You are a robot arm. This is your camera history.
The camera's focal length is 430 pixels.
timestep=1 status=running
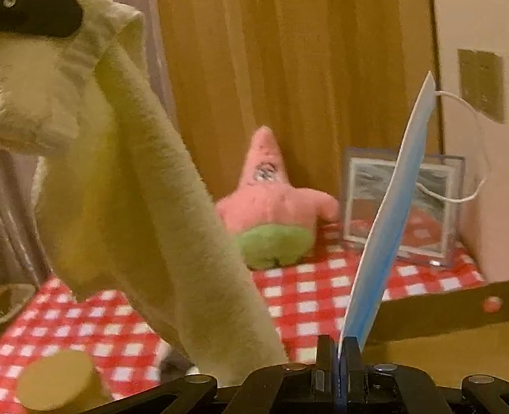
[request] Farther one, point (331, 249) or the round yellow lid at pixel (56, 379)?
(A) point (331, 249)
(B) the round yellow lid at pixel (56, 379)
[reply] A
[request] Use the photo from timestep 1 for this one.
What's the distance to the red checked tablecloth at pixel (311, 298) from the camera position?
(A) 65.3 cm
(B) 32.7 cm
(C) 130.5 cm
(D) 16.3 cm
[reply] A
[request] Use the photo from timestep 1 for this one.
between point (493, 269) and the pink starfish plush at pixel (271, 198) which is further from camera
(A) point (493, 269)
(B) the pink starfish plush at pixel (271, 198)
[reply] B
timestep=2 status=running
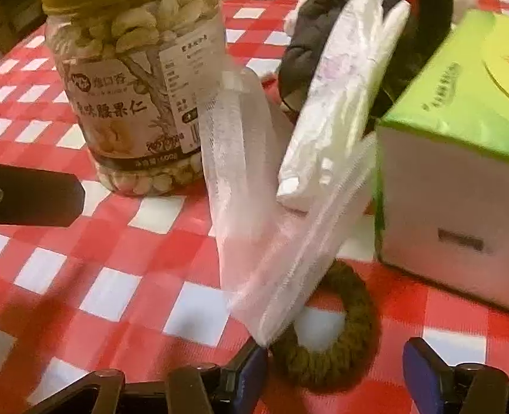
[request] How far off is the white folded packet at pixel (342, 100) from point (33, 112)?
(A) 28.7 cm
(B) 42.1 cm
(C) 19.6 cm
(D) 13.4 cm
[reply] A
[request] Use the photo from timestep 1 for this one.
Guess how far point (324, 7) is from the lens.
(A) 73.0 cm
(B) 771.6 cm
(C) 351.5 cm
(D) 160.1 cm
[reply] A
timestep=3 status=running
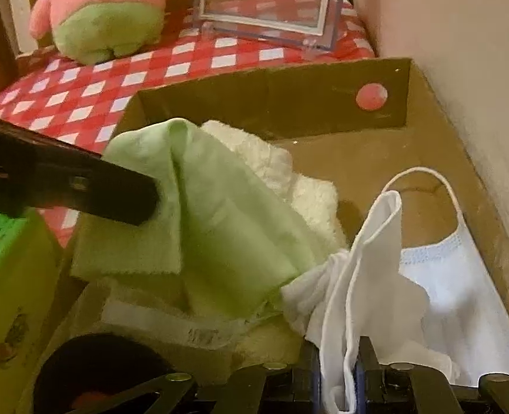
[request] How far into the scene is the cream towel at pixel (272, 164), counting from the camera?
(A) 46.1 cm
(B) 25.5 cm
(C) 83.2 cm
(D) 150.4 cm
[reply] B
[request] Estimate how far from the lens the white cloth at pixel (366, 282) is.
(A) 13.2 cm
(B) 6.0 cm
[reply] A
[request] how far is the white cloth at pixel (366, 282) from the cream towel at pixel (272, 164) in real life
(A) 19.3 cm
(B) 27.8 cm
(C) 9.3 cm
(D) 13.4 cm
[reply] D
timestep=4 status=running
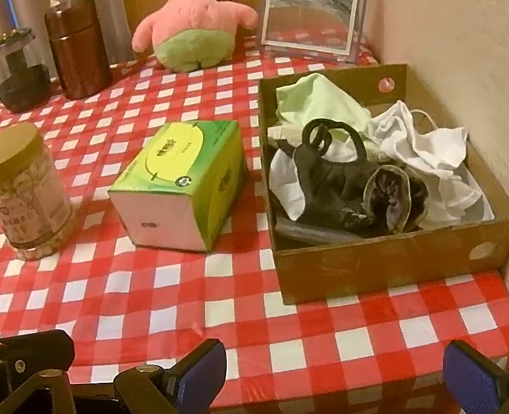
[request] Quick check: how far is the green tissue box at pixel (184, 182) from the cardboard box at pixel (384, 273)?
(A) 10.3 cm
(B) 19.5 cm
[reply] B
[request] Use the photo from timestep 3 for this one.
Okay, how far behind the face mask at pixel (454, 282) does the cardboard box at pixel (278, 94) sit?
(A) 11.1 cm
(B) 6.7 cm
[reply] A
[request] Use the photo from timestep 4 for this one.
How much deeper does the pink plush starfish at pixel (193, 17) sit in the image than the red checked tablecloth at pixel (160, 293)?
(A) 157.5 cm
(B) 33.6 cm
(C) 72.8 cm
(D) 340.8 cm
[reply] B
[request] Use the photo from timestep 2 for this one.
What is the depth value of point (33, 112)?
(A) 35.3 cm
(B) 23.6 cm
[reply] A
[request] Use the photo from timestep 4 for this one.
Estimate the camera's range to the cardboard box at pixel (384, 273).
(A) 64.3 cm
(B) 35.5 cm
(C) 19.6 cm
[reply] B
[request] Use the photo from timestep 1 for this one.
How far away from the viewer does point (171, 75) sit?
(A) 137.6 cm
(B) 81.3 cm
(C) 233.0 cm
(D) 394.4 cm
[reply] B
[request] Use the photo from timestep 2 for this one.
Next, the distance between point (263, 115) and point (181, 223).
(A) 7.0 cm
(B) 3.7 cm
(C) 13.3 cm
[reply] A
